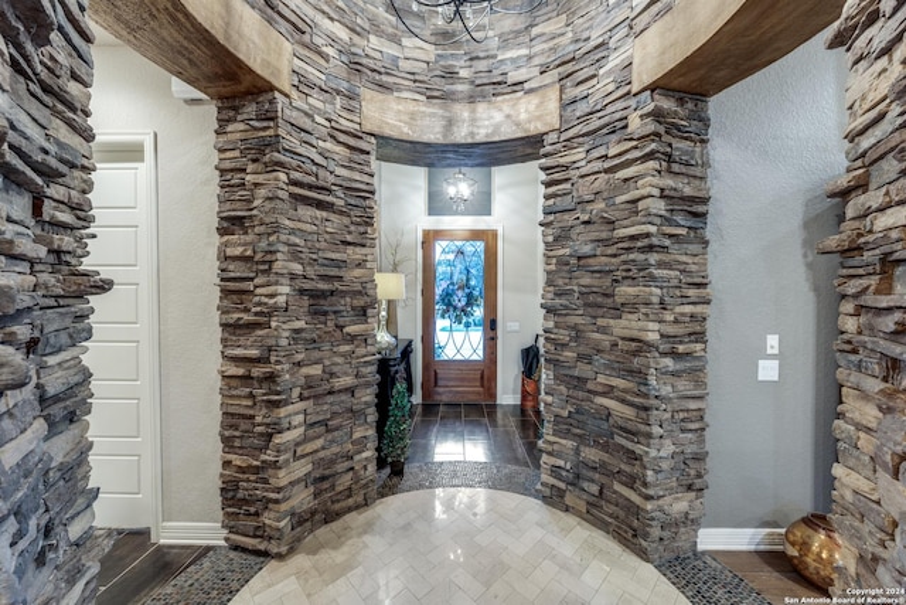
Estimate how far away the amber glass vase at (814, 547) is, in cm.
171.1
